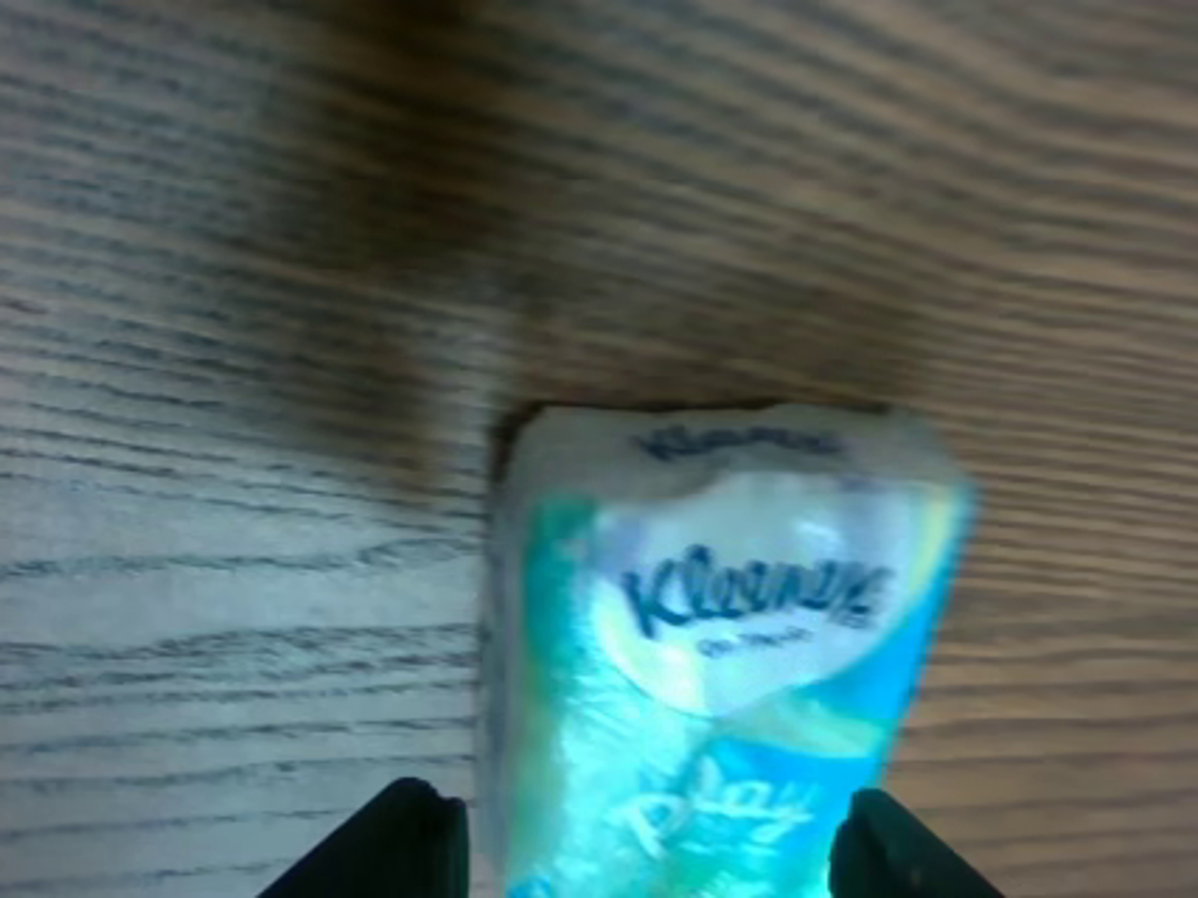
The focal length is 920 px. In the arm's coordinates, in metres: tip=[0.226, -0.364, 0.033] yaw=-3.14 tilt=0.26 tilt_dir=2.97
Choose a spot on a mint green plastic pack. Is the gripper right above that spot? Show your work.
Mint green plastic pack: pixel (725, 543)
Spot straight below the gripper: (612, 767)
Error right in the picture ~ 0.012 m
Error up in the picture ~ 0.027 m
Picture right, in the arm's axes = (cos(yaw), sin(yaw)) = (cos(-3.14), sin(-3.14)) = (-1.000, -0.002)
Picture up, in the arm's axes = (-sin(yaw), cos(yaw)) = (0.002, -1.000)
Move = error right * picture right + error up * picture up = 0.012 * (-1.000, -0.002) + 0.027 * (0.002, -1.000) = (-0.012, -0.027) m
Target = tip + move = (0.226, -0.364) + (-0.012, -0.027) = (0.214, -0.391) m
Length of the move = sqrt((-0.012)**2 + (-0.027)**2) = 0.030 m
Lined up (within 0.02 m)? 0.030 >= 0.02, so no
